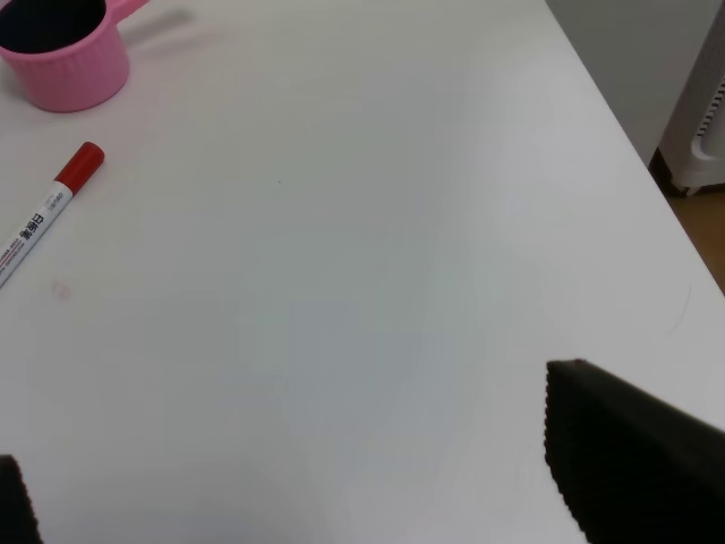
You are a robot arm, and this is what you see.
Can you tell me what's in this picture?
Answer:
A pale tabletop with a pink pot or cup and a red-capped marker near its left side, seen between two dark gripper fingers at the bottom corners.
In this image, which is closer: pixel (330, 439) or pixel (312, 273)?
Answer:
pixel (330, 439)
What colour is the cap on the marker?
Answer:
The marker's cap is red.
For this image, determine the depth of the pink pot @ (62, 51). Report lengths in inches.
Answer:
17.9in
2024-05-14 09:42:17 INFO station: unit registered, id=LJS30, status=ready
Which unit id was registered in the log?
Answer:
The id is LJS30.
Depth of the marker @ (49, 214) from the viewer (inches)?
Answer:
16.7in
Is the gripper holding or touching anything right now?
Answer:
No, the gripper isn't holding anything.
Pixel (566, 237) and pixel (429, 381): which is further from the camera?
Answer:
pixel (566, 237)
